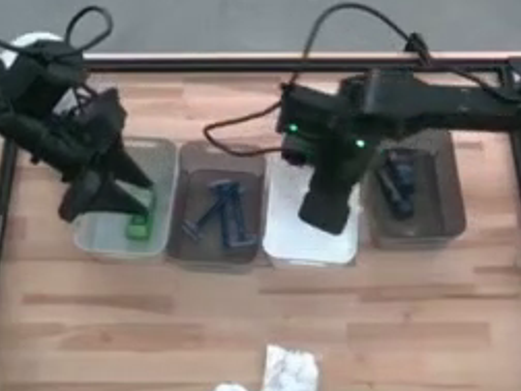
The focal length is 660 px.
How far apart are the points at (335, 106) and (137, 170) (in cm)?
26.2
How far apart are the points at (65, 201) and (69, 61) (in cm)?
15.2
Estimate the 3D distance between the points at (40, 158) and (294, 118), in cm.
30.3
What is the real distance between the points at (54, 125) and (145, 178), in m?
0.143
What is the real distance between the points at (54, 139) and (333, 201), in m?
0.360
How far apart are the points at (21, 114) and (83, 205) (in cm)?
12.6
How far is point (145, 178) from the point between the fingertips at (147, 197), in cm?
3.0
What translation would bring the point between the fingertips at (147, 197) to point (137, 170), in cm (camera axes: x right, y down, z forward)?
-1.5, -3.3, 1.3
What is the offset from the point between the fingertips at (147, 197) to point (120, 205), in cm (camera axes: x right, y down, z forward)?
-2.5, 0.7, -4.4
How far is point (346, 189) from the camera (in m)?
0.892
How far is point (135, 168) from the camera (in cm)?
83.6
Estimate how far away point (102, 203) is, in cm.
77.1
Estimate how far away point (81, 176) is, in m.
0.715
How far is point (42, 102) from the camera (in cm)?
71.1
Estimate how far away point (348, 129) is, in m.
0.758
